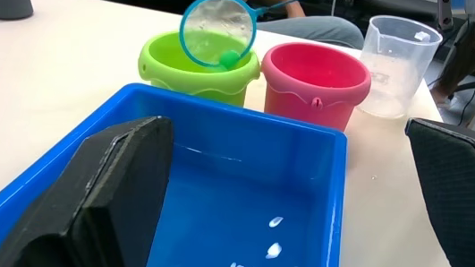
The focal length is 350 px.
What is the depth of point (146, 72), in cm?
32.0
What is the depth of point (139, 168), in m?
0.07
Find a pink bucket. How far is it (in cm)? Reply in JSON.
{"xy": [327, 96], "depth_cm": 31.5}
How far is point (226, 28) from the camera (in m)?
0.35
